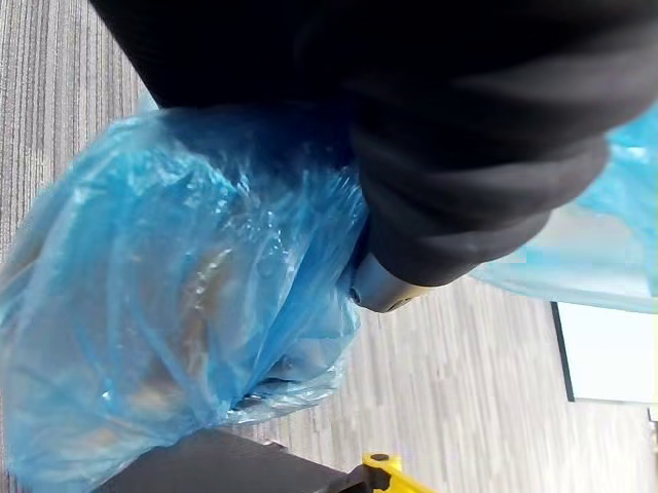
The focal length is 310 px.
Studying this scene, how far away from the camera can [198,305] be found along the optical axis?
3.37 inches

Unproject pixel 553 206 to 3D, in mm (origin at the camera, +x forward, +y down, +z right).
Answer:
(61, -10, 42)

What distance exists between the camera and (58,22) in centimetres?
58.4

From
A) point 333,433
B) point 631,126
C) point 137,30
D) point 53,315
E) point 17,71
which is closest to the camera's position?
point 137,30

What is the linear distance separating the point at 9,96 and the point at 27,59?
82 mm

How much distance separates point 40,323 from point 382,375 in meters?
1.033

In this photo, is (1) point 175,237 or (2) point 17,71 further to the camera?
(2) point 17,71

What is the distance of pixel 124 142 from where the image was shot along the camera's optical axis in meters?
0.081

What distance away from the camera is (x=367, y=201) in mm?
76

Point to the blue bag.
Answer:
[176, 308]

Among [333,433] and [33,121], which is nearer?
[33,121]

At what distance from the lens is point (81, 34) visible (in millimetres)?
609

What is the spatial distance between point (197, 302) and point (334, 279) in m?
0.038

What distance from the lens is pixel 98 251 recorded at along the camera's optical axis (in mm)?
82

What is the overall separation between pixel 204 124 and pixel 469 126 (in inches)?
2.54

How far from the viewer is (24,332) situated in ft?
0.280

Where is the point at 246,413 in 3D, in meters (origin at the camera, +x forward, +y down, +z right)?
(0.119, 0.059, -0.035)

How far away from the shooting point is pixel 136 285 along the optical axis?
84 mm
